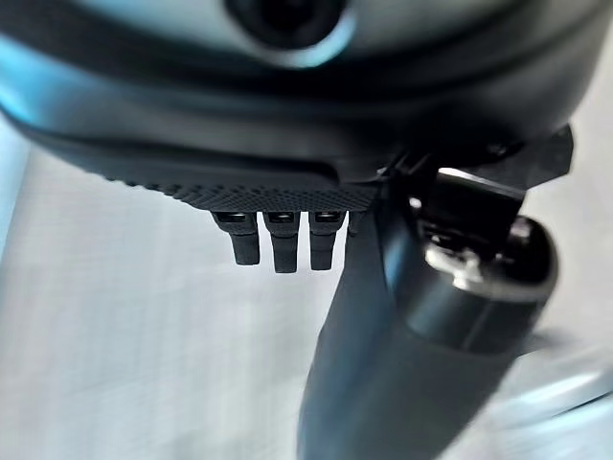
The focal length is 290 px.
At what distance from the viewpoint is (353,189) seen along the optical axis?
6.9cm

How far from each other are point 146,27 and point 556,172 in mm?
77

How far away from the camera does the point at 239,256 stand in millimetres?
166

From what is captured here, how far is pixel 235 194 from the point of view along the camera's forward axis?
7.4cm

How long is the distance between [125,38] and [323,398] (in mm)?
96

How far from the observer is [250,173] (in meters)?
0.062

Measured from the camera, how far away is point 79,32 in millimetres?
38

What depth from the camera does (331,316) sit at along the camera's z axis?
0.299 ft

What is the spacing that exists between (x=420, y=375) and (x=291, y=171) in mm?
51

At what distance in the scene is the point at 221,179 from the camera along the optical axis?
0.065m

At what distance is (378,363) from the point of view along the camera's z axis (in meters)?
0.067

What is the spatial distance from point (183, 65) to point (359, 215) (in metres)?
0.057

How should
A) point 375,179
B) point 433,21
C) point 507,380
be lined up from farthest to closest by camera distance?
point 507,380, point 375,179, point 433,21

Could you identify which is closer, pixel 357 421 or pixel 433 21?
pixel 433 21

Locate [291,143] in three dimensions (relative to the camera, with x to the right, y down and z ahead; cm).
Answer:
(-0.5, -1.8, 5.4)

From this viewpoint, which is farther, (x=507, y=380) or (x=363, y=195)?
(x=507, y=380)

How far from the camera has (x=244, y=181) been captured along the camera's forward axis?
6.5cm

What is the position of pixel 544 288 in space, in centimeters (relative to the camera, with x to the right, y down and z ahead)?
(4.0, 0.9, 5.2)

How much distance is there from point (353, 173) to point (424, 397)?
5.3cm

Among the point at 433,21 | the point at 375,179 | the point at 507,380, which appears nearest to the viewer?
the point at 433,21

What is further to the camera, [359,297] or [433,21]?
[359,297]

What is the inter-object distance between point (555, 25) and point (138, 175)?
0.080 metres

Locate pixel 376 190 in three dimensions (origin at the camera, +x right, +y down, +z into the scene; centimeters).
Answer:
(1.4, -1.2, 6.9)
